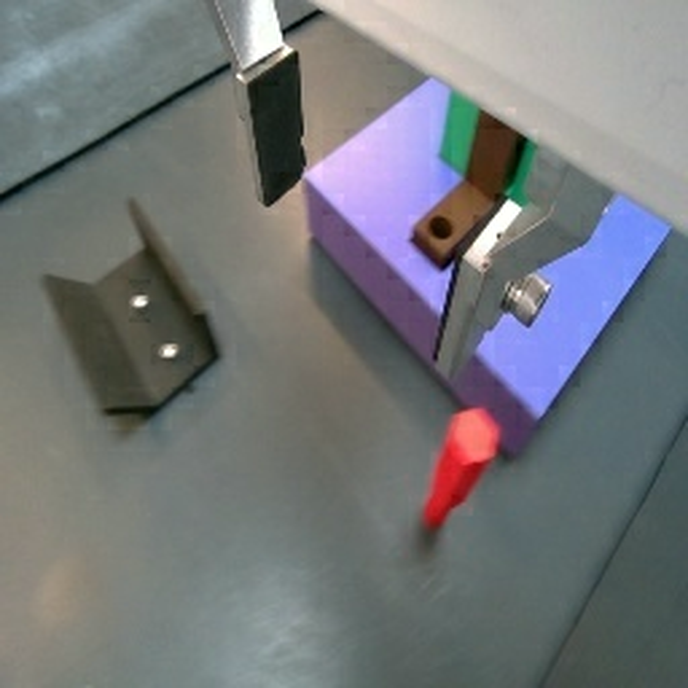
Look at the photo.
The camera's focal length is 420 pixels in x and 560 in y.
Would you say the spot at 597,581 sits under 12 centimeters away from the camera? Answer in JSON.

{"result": false}

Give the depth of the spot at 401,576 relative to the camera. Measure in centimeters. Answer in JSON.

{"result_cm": 27.0}

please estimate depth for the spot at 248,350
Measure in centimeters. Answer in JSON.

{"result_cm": 34.3}

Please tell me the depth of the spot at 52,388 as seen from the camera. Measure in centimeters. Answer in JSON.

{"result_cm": 33.0}

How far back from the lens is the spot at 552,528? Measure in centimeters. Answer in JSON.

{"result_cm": 28.2}

